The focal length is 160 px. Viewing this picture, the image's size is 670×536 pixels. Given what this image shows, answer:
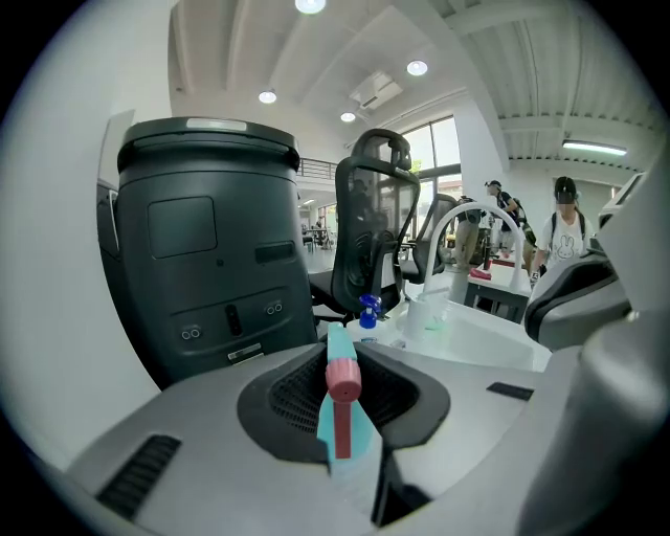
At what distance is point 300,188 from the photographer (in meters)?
5.191

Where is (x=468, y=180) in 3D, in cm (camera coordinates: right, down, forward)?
(339.9, -219.9, 301.3)

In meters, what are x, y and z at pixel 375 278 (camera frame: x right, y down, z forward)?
(0.176, 0.054, 0.678)

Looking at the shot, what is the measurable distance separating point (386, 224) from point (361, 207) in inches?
7.84

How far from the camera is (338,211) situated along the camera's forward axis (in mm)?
552

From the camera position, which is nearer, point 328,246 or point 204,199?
point 204,199

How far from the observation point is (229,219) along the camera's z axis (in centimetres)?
32.2

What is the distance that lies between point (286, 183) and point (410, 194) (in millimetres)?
578

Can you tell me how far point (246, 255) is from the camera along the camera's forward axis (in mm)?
363

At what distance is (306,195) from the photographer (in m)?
5.440

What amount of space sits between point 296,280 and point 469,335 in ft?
1.870

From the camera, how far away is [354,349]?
0.304 ft

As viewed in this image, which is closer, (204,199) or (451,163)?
(204,199)

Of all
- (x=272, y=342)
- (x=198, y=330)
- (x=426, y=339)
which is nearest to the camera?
(x=198, y=330)

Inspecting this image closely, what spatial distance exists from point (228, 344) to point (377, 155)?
81.6cm

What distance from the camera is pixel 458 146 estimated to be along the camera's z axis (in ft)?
10.158

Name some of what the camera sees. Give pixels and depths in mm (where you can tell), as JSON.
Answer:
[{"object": "pink nozzle", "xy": [342, 378]}, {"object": "office chair", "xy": [372, 226], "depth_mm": 666}, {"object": "black bin", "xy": [208, 242], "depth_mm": 299}]

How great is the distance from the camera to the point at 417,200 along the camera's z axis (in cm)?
72.7
